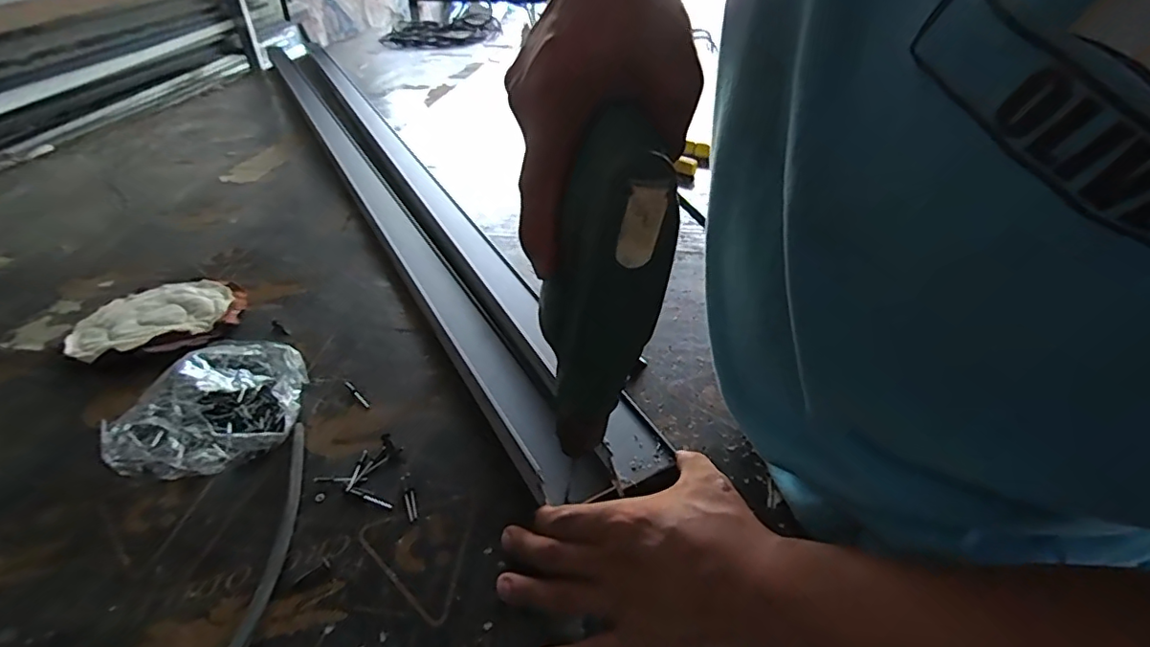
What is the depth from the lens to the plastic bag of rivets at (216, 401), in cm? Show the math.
Edge pixels: (102, 459), (306, 365)
True size across the view: about 17.5 cm
Size in the image = sqrt((306 - 102)^2 + (459 - 365)^2) = 225 px
Focal length: about 550 px
Depth = focal length * true size / size in the image = 550 * 17.5 / 225 = 42.8 cm
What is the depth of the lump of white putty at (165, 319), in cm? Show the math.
Edge pixels: (67, 335), (246, 307)
True size across the view: about 18.6 cm
Size in the image = sqrt((246 - 67)^2 + (335 - 307)^2) = 181 px
Depth = focal length * true size / size in the image = 550 * 18.6 / 181 = 56.5 cm
